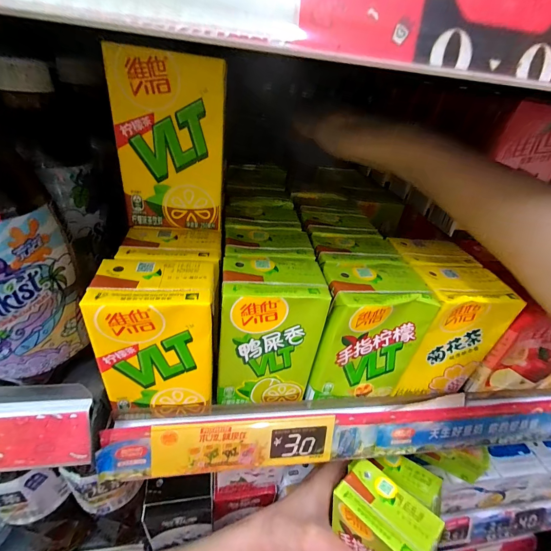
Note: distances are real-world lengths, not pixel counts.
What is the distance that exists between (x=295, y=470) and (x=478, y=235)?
28.5cm

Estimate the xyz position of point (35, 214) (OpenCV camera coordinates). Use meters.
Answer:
(-0.116, -0.030, 0.143)

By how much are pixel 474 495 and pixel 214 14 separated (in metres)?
0.52

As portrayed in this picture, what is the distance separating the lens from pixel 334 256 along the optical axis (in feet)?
0.70

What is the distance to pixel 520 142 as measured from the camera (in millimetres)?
225

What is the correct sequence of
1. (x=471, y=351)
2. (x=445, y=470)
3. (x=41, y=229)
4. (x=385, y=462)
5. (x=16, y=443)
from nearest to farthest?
(x=41, y=229), (x=16, y=443), (x=471, y=351), (x=385, y=462), (x=445, y=470)

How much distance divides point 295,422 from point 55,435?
153 millimetres

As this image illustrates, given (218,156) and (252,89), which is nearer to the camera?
(218,156)

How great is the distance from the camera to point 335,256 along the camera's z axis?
215mm

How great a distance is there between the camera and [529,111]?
212 millimetres

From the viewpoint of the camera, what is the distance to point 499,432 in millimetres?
260

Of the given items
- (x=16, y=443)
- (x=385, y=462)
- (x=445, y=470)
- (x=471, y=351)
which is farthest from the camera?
(x=445, y=470)

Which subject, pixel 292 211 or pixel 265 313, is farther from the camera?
pixel 292 211

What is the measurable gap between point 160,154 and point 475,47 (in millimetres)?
165

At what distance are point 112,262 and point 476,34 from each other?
187mm

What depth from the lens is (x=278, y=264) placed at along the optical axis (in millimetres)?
193

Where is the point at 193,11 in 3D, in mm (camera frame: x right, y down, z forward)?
(-21, -67, 75)

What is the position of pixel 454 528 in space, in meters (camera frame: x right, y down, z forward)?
(0.232, 0.329, 0.400)

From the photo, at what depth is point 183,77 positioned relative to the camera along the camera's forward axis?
165 mm

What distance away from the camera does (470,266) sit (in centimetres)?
22.8

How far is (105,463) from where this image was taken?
19.6 cm

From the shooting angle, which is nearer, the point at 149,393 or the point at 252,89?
the point at 149,393

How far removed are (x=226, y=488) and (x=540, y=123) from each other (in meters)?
0.41
